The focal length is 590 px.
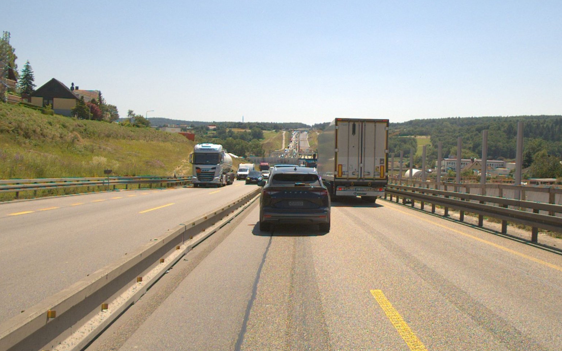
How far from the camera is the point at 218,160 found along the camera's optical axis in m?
52.5

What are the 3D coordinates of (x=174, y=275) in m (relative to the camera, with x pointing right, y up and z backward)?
(-1.58, -1.42, -8.80)

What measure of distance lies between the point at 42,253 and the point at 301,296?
5935 millimetres

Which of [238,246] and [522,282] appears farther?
[238,246]

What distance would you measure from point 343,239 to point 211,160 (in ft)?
136

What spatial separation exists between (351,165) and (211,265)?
1869cm

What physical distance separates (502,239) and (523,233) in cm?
180

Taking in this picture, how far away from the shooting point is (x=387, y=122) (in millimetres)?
27724

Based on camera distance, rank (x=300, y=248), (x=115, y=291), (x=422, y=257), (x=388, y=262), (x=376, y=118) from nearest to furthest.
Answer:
(x=115, y=291)
(x=388, y=262)
(x=422, y=257)
(x=300, y=248)
(x=376, y=118)

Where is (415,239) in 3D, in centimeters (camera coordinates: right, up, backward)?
(318, -143, -1370)

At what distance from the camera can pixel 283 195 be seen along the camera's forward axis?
45.4 ft

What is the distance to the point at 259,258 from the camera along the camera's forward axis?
1035 centimetres

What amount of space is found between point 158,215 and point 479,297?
47.0 ft

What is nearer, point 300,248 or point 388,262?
point 388,262

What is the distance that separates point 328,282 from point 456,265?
2.74 metres

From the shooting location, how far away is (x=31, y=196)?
28880mm

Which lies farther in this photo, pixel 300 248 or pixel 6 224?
pixel 6 224

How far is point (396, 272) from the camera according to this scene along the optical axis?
9089 millimetres

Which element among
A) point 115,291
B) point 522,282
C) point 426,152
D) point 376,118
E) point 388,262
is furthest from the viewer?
point 426,152

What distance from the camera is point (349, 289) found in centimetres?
768

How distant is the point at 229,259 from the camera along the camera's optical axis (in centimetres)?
1026

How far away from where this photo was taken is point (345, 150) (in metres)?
27.7

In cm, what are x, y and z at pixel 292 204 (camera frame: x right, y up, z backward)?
(27, -66, -1392)
